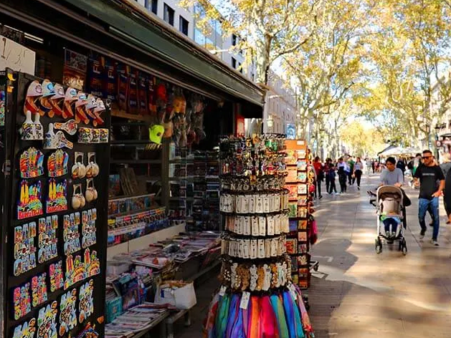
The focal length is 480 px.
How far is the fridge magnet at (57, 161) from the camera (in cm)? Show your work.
Edges: (57, 149), (57, 177)
True size ≈ 16.8 cm
Size in pixels = 177 − 149 = 28 px
Depth = focal length × true size ÷ size in pixels = 480 × 16.8 ÷ 28 = 288.0 cm
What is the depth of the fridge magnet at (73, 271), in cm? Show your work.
Edges: (68, 255), (68, 287)
True size ≈ 20.4 cm
Size in pixels = 287 − 255 = 32 px
Depth = focal length × true size ÷ size in pixels = 480 × 20.4 ÷ 32 = 306.0 cm
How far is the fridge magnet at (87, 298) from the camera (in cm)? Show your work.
Edges: (86, 282), (85, 320)
True size ≈ 24.6 cm
Size in pixels = √((86 − 85)² + (320 − 282)²) = 38 px
Depth = focal length × true size ÷ size in pixels = 480 × 24.6 ÷ 38 = 310.7 cm
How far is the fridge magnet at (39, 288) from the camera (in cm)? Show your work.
Edges: (38, 274), (39, 305)
True size ≈ 17.4 cm
Size in pixels = √((39 − 38)² + (305 − 274)²) = 31 px
Depth = focal length × true size ÷ size in pixels = 480 × 17.4 ÷ 31 = 269.4 cm
